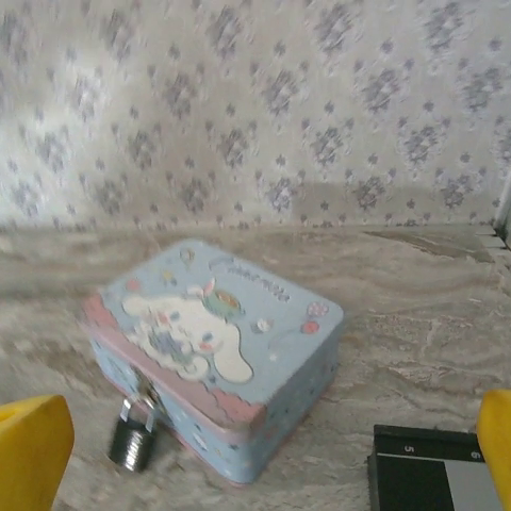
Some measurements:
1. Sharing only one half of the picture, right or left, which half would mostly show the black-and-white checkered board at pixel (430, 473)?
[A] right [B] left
[A]
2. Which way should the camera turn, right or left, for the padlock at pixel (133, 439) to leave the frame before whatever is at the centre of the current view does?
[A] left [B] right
[B]
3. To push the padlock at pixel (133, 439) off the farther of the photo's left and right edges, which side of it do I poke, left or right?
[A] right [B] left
[B]
